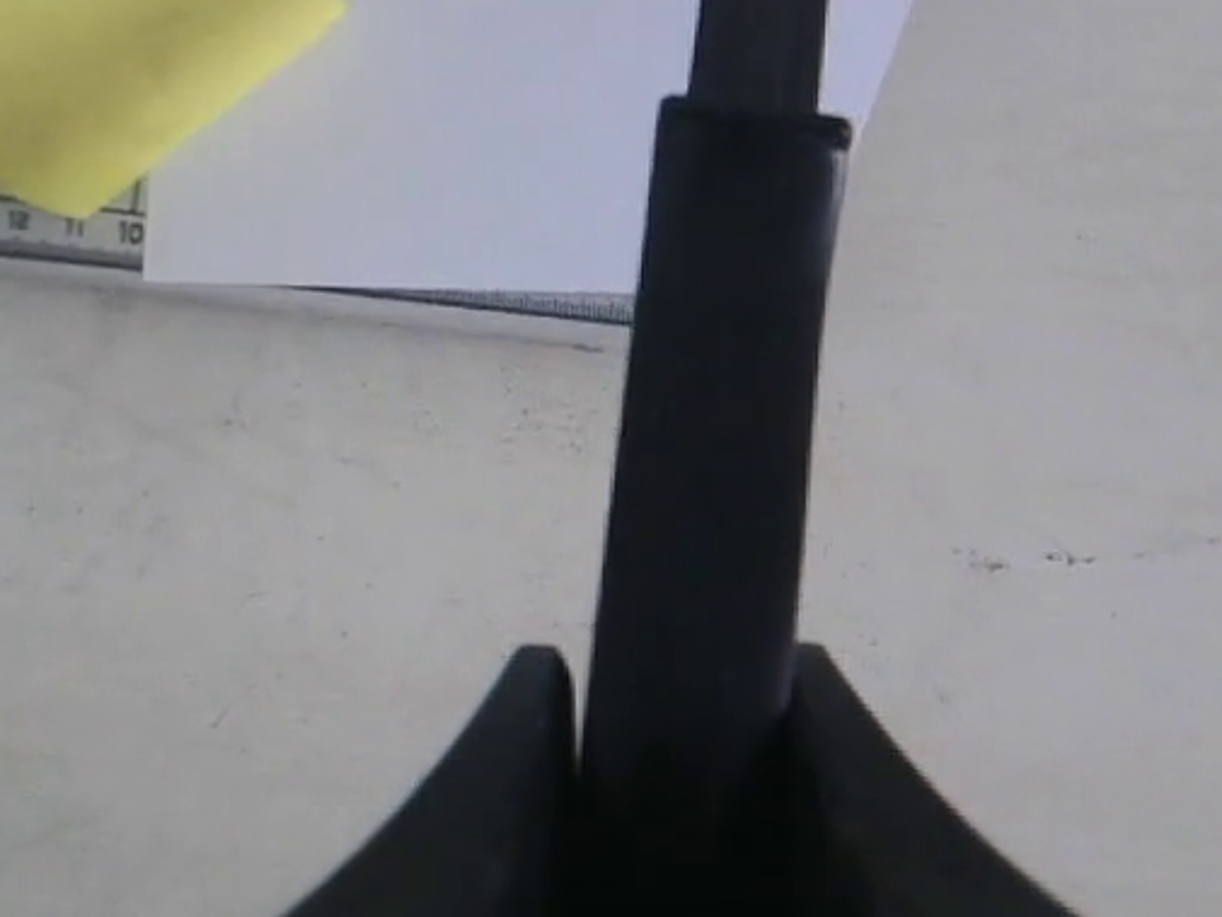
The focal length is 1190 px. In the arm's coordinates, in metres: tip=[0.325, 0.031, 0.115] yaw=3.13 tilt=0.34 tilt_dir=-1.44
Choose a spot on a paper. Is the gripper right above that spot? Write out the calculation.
Paper: at (81, 25)
Where the gripper would land: (687, 564)
Offset right in the image: about -0.087 m
Offset up in the image: about 0.085 m
Image right, in the arm's axes = (cos(yaw), sin(yaw)) = (cos(3.13), sin(3.13)) = (-1.000, 0.012)
Image up, in the arm's axes = (-sin(yaw), cos(yaw)) = (-0.012, -1.000)
Move = offset right * image right + offset up * image up = -0.087 * (-1.000, 0.012) + 0.085 * (-0.012, -1.000) = (0.086, -0.086) m
Target = tip + move = (0.325, 0.031) + (0.086, -0.086) = (0.411, -0.055) m
Distance to move = sqrt(0.086^2 + (-0.086)^2) = 0.122 m
Lined up (within 0.02 m)? 0.122 >= 0.02, so no
